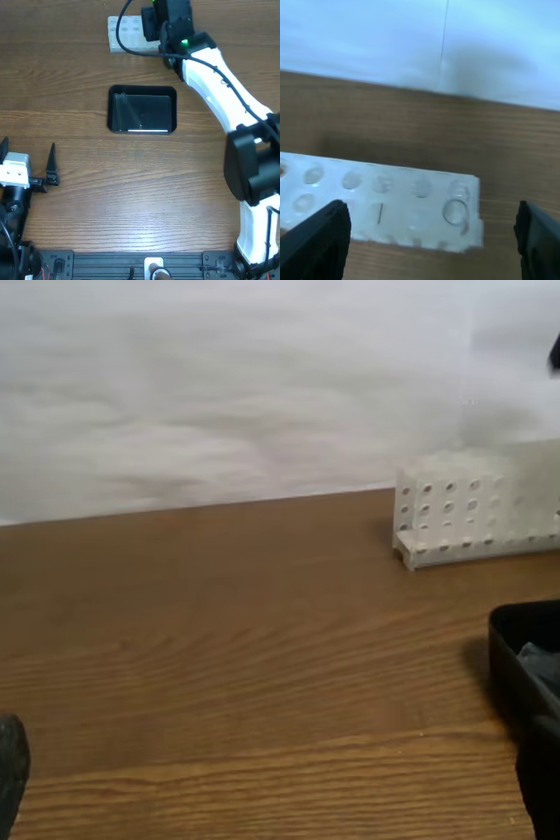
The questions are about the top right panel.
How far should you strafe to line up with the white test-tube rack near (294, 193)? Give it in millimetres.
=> Best guess: 117 millimetres left.
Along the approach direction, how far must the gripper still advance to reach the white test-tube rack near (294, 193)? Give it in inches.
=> 3 inches from the fingertips.
